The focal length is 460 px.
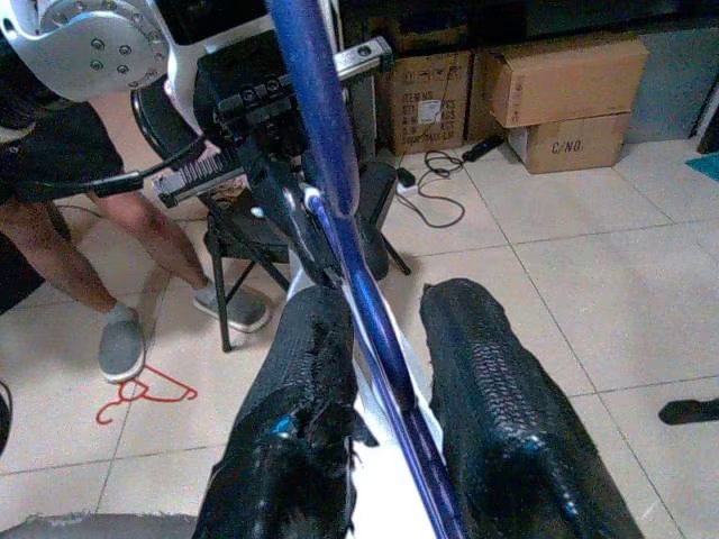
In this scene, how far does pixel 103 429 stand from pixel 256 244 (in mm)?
594

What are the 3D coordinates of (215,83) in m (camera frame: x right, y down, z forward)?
(-0.059, -0.073, 0.181)

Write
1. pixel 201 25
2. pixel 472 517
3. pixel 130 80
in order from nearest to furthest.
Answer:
pixel 472 517, pixel 201 25, pixel 130 80

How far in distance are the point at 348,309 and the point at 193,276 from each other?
1205 mm

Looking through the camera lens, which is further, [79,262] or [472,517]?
[79,262]

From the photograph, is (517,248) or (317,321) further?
(517,248)

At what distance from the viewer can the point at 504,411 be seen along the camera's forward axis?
60 mm

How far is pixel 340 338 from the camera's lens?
0.078 meters

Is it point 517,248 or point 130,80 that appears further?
point 517,248

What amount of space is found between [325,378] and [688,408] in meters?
1.108

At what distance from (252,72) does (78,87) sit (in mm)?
128

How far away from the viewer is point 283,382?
0.066 meters

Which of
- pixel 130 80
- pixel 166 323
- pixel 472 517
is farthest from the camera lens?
pixel 166 323

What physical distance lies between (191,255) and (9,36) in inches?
39.36

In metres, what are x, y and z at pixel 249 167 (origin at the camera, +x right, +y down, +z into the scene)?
(-0.046, -0.040, 0.185)

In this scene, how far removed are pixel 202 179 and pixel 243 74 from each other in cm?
5.4

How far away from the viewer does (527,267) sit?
1275 millimetres

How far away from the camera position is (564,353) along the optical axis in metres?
1.056

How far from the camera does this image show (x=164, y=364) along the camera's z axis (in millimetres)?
1171

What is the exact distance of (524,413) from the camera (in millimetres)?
59

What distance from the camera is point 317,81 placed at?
0.222 feet

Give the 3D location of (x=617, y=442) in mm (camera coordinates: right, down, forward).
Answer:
(517, 359, 913)

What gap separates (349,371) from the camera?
2.91 inches
